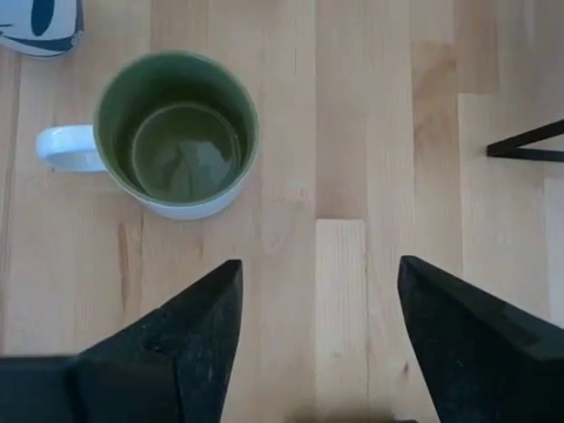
Tell me the sideways offset of the mug at (170, 139) relative to the end effector. I need it in centimeters.
left: 10.1
What's the fingertip-to-target distance if the target is the handle, in centimeters? Just the number.
18.5
Along the tool's pointing axis, how far past the tip is the mug at (170, 139), in centimeters? Just the number.
21.0
